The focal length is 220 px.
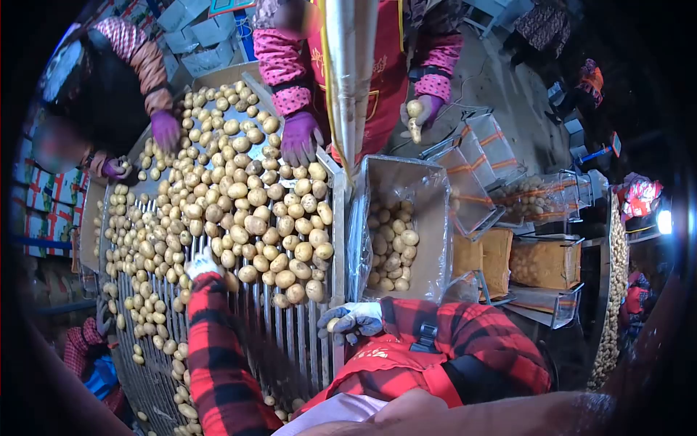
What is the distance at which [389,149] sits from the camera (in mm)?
1436

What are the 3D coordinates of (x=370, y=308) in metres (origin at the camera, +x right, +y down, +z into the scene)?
(0.045, 0.181, 0.456)

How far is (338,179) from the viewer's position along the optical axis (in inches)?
22.03

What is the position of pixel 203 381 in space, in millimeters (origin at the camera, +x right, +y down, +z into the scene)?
(-226, 243, 223)

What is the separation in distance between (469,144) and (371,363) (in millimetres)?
848

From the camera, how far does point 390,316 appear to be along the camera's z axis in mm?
439

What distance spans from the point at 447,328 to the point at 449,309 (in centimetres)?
3.9

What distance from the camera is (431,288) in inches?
22.89

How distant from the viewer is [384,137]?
0.808 metres

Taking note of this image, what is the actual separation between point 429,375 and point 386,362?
67 mm

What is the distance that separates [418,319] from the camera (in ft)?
1.335

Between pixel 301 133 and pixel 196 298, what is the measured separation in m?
0.455

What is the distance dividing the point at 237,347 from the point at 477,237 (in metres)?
0.742

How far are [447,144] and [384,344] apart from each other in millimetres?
679

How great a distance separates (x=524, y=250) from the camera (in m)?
1.119

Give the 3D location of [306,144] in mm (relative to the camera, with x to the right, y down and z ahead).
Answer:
(-110, -203, 535)

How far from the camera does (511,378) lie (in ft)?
0.417

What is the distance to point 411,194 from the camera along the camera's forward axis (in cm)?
71.4
